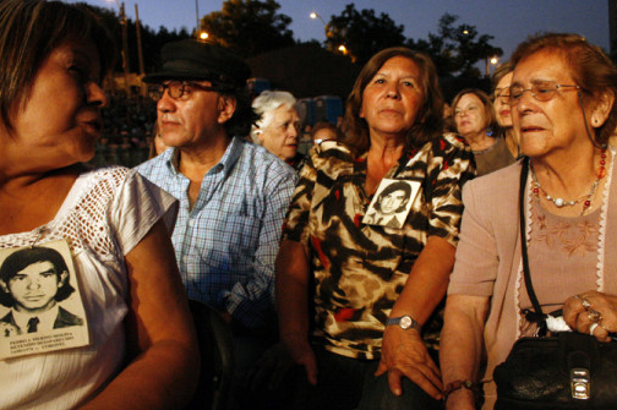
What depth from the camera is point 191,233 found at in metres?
2.82

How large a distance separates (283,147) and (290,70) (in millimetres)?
18605

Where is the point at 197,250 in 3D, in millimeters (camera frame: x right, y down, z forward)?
(-609, 248, 2776)

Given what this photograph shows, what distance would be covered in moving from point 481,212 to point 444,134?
0.65 m

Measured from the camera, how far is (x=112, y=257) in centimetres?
142

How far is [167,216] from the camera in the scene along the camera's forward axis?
161 cm

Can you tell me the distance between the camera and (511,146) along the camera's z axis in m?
4.30

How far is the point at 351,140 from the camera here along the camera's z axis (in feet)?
9.11

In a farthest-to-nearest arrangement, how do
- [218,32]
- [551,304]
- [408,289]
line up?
1. [218,32]
2. [408,289]
3. [551,304]

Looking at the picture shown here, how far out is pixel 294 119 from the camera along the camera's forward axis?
5.02 metres

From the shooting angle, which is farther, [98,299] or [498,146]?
[498,146]

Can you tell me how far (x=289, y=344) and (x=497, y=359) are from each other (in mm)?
882

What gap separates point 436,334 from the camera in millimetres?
2247

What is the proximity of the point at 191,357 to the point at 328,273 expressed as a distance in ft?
3.49

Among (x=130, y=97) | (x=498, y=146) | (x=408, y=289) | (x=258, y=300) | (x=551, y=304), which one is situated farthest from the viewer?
(x=130, y=97)

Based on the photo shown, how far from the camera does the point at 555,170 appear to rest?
1920 millimetres

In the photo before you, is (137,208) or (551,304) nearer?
(137,208)

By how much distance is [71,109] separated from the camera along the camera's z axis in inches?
55.2

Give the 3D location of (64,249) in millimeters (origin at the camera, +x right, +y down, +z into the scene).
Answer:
(-641, 115, 1324)

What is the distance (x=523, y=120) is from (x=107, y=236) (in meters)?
1.52

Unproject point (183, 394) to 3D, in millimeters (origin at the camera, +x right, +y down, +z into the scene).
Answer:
(-349, 527, 1413)

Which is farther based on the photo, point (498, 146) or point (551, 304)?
point (498, 146)

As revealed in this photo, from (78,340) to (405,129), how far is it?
1869mm
